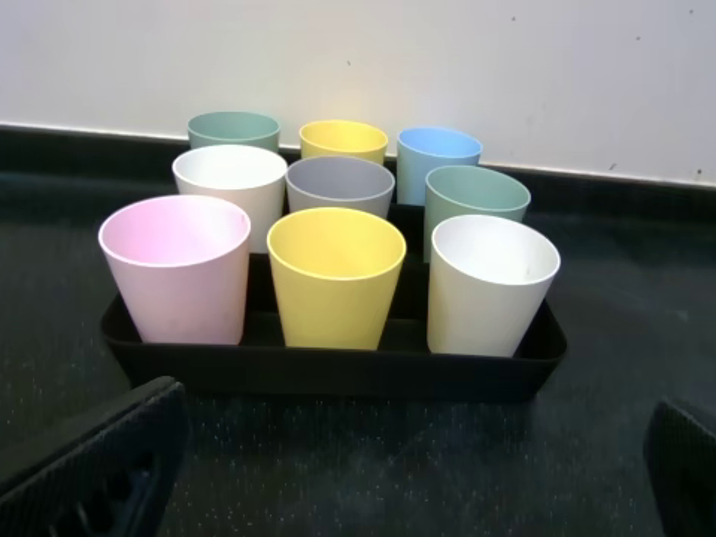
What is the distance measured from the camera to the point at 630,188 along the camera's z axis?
19.04 inches

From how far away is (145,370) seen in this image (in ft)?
0.88

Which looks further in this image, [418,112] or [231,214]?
[418,112]

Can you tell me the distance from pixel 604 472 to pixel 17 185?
0.54 m

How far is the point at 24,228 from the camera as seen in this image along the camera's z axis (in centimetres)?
41.2

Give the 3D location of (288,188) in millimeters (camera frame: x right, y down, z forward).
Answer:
(-45, -52, 322)

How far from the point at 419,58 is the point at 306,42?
0.10m

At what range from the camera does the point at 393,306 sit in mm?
345

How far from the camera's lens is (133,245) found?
0.27 m

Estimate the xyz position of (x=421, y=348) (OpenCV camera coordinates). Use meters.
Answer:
(0.044, 0.054, 0.327)

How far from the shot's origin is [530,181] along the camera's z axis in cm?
47.9

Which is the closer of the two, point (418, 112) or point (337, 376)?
point (337, 376)

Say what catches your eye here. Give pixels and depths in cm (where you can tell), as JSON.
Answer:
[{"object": "yellow cup", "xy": [336, 276]}, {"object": "tray", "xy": [328, 370], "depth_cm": 26.8}, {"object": "white cup", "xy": [490, 284], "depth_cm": 24.0}, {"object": "pink cup", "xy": [176, 269], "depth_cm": 23.7}]

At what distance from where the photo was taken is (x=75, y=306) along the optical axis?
33.9cm

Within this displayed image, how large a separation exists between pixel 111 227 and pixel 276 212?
0.11 meters

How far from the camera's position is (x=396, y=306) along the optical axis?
344 mm

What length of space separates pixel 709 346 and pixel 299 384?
1.001ft
